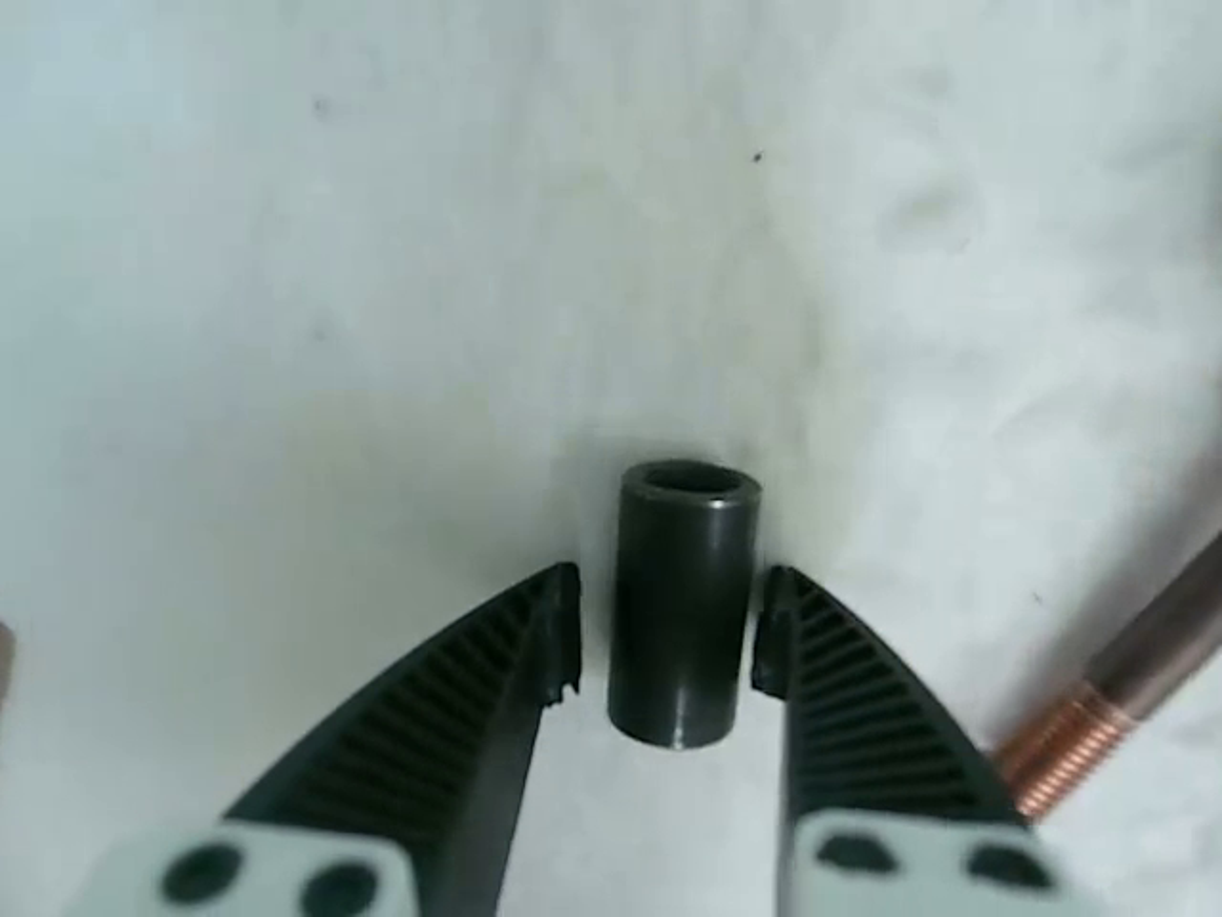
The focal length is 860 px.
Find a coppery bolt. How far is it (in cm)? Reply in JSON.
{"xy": [1123, 688], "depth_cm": 12.3}
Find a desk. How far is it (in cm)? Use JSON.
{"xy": [382, 230], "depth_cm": 11.7}
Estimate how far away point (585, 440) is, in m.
0.124
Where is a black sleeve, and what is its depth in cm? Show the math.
Position in the image: (682, 574)
Edges: (670, 747), (692, 461)
Size in the image = √((692 - 670)² + (747 - 461)²) = 287 px
Actual size ≈ 4.0 cm
Depth = focal length × actual size / size in the image = 860 × 4.0 / 287 = 12.0 cm
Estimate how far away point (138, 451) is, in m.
0.133
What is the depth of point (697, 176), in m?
0.111
